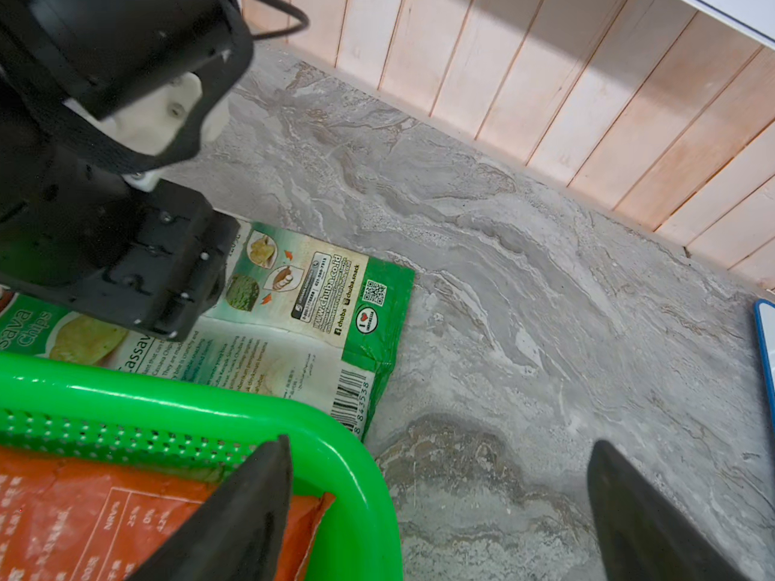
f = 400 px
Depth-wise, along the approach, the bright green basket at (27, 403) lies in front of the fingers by 6.1 cm.
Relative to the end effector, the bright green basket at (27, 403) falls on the left.
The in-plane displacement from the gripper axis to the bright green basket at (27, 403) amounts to 18.0 cm to the left and 5.3 cm down.
